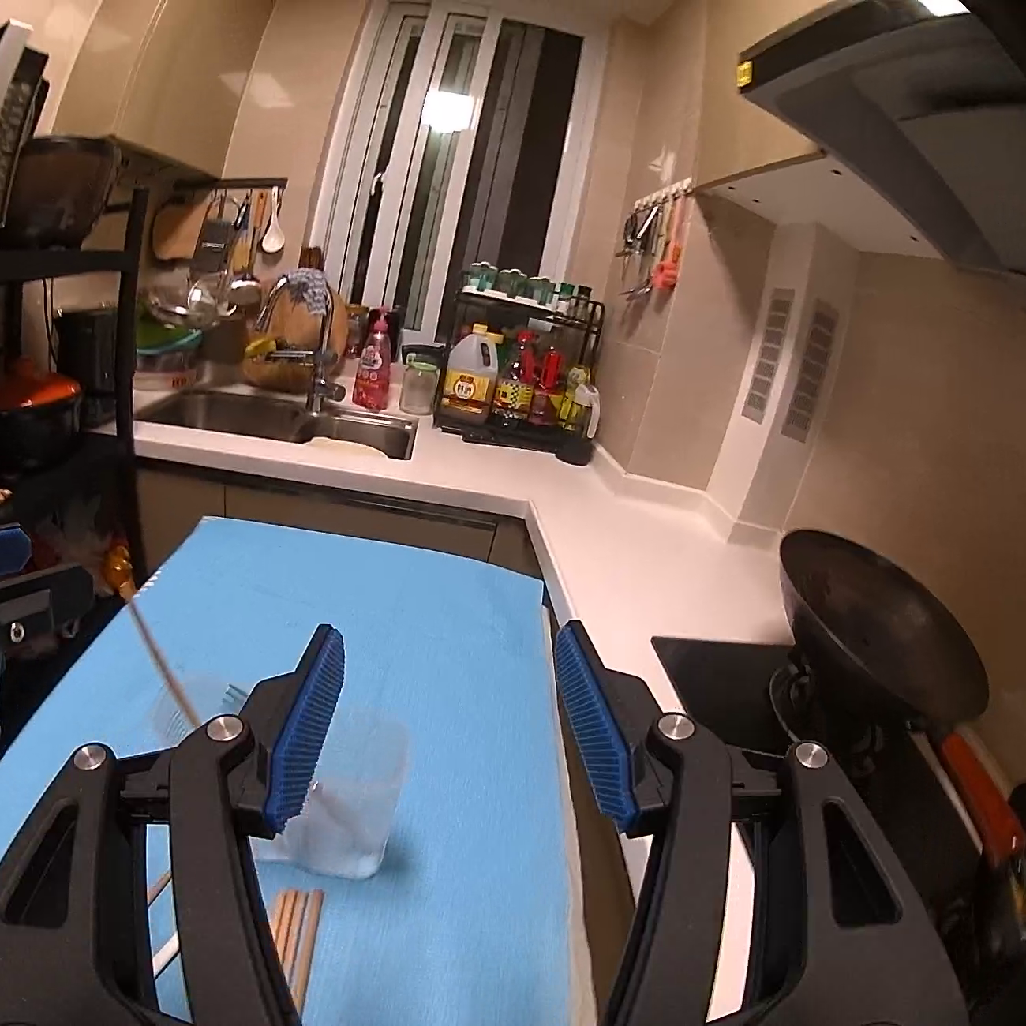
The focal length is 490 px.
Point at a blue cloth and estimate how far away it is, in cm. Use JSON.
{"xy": [477, 856], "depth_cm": 32.3}
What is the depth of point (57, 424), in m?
0.62
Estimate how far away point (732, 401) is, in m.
0.92
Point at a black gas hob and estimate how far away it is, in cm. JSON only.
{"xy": [722, 682], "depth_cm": 48.4}
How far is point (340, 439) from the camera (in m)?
1.18
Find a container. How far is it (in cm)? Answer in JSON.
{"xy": [472, 361], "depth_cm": 118.6}
